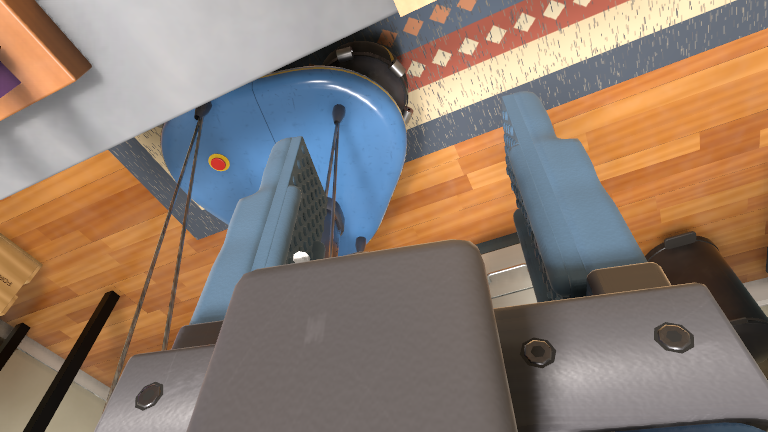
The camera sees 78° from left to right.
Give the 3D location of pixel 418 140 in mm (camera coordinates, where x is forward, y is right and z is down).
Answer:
(1348, 98, -215)

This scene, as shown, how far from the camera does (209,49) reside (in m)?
0.31

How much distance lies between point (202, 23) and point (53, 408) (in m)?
1.66

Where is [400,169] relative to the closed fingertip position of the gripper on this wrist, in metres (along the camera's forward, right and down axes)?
(0.943, 0.031, -0.087)

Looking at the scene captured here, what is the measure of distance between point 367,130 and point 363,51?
17.8 centimetres

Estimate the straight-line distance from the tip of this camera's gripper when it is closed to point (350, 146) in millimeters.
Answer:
905

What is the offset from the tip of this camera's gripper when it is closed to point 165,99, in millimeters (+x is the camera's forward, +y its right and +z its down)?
(181, -164, -62)

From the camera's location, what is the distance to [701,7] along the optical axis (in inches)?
43.38

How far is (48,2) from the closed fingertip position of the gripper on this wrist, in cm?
28.2

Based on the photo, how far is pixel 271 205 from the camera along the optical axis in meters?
0.13

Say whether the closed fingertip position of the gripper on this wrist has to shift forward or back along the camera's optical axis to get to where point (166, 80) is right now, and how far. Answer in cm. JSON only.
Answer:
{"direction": "forward", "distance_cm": 17.2}

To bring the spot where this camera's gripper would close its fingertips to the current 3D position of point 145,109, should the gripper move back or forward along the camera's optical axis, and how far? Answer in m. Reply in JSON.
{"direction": "forward", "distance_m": 0.187}

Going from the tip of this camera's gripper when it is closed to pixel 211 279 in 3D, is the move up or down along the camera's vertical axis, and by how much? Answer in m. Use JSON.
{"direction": "down", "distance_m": 0.036}

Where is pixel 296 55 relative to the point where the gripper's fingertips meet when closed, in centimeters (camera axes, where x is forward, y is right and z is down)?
(15.9, -6.6, -8.6)

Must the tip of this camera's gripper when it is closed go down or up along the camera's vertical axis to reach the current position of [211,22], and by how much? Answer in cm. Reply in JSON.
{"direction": "up", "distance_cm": 10.3}

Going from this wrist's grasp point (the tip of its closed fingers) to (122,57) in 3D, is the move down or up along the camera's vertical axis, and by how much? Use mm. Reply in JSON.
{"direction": "up", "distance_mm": 86}

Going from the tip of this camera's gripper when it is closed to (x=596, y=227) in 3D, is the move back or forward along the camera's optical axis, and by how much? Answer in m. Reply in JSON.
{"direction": "back", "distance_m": 0.063}

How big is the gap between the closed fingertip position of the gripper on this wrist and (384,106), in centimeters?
85.5

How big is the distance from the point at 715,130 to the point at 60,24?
152.4 centimetres

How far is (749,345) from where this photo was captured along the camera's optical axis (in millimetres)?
1326
